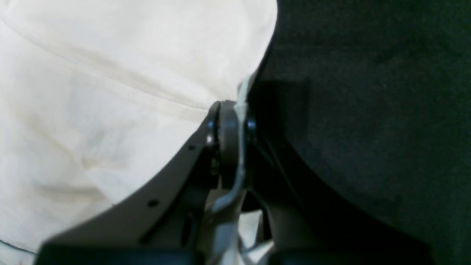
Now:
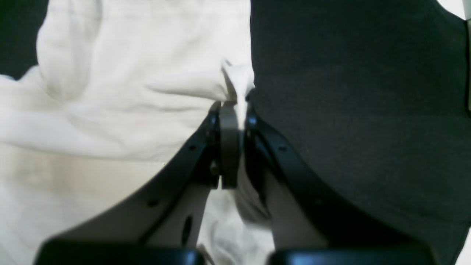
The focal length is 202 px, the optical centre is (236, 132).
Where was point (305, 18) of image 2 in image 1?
out of view
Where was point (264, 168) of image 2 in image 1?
on the gripper
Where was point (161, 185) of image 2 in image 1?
on the gripper
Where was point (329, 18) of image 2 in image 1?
out of view
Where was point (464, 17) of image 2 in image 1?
out of view
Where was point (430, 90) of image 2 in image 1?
out of view
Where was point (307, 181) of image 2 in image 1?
on the gripper
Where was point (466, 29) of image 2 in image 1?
out of view
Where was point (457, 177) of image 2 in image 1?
out of view
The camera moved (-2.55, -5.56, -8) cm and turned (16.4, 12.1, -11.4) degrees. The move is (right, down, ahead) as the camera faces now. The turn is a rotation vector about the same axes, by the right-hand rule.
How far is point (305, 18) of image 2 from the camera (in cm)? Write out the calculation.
In image 1: out of view, so can't triangulate
Depth ≈ 19.1 cm
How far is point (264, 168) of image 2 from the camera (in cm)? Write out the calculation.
In image 1: it moves with the camera, so can't triangulate
Depth ≈ 8.4 cm
